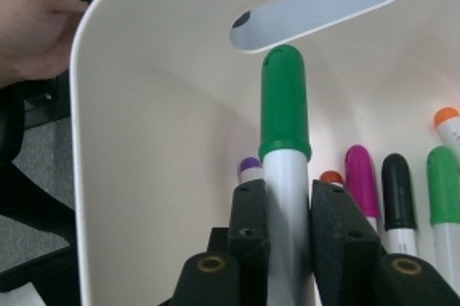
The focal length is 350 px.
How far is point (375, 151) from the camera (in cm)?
21.5
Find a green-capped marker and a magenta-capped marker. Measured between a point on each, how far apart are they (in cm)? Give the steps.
Green-capped marker: pixel (443, 167), depth ≈ 19.2 cm
Magenta-capped marker: pixel (359, 180), depth ≈ 20.2 cm
Offset in the image plane ≈ 4.4 cm
Depth offset = 20.2 - 19.2 = 1.0 cm
Straight-line distance = sqrt(offset in the image plane^2 + depth offset^2) = sqrt(4.4^2 + 1.0^2) = 4.5 cm
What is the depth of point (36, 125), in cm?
118.0
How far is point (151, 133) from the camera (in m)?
0.140
